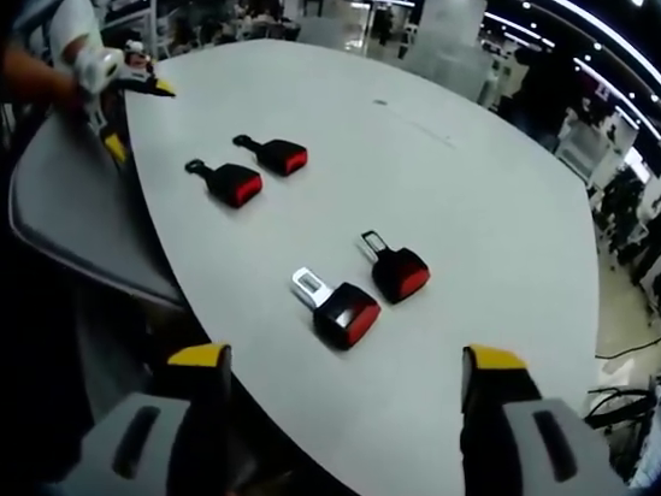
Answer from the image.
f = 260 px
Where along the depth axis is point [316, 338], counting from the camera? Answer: approx. 8.9 inches
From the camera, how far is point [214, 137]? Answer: approx. 16.4 inches
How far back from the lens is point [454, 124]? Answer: approx. 23.6 inches
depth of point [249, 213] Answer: approx. 12.2 inches
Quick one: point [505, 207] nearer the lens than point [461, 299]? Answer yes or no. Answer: no
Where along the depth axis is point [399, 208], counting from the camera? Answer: approx. 13.6 inches
